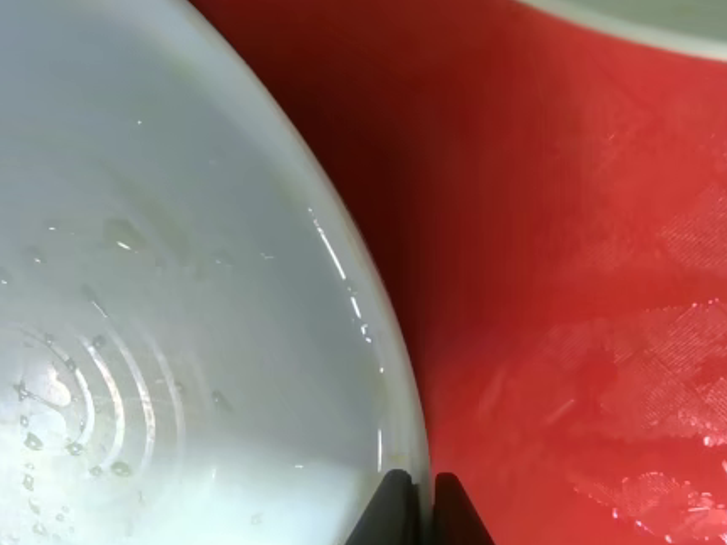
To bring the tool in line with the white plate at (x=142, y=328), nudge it left.
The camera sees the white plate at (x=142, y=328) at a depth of 0.101 m.
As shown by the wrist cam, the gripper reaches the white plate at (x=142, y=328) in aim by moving up.
